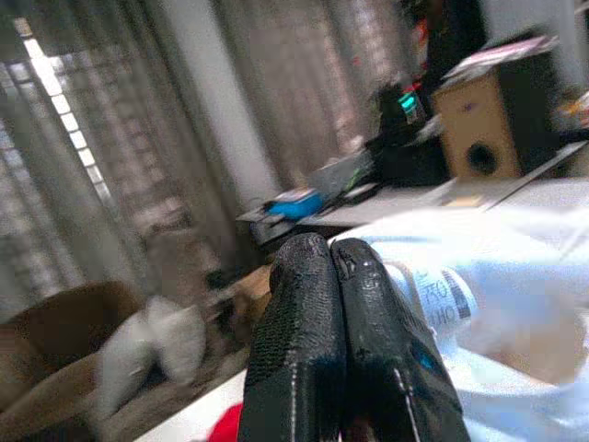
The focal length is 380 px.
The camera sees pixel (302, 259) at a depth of 78 mm.
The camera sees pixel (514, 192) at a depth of 997 mm.
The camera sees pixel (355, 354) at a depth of 62 mm.
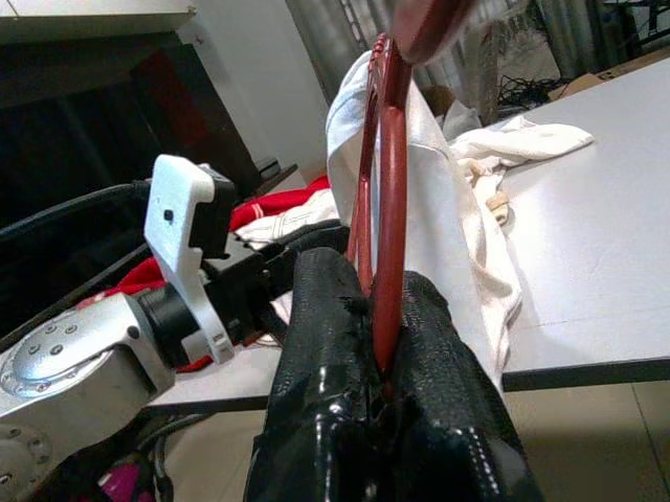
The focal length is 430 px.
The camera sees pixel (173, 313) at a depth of 215 mm.
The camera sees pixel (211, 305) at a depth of 221 mm.
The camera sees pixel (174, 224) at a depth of 195 mm.
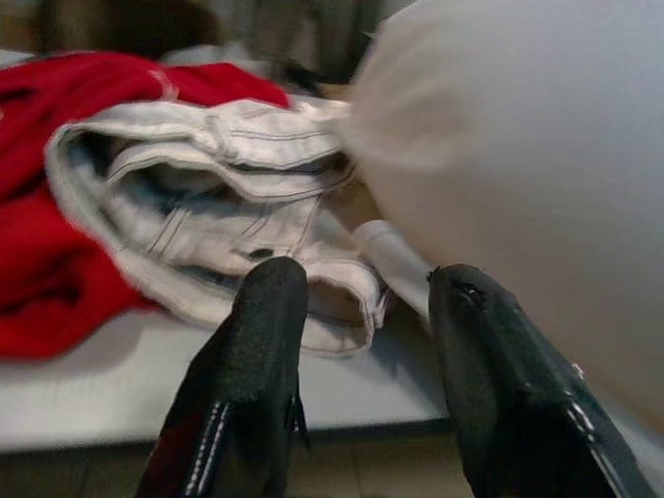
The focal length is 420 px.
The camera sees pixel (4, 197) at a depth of 230 mm.
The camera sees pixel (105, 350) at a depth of 214 mm.
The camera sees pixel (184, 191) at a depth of 277 mm.
